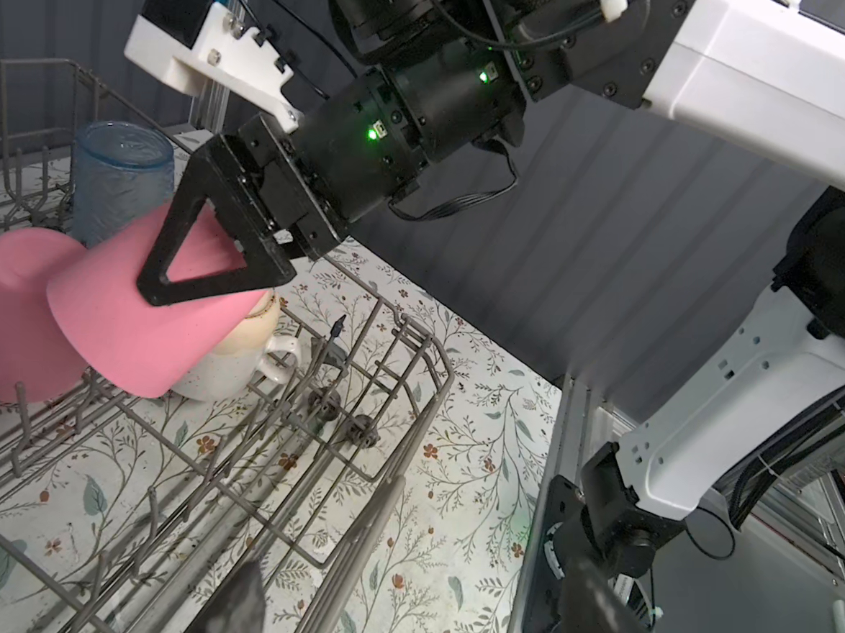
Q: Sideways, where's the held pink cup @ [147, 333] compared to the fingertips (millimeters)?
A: Left: 133 millimetres.
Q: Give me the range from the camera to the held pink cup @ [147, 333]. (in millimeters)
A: 249 millimetres.
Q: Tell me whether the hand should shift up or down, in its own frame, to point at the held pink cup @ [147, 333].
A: Down.
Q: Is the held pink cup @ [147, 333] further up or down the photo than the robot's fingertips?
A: Up.
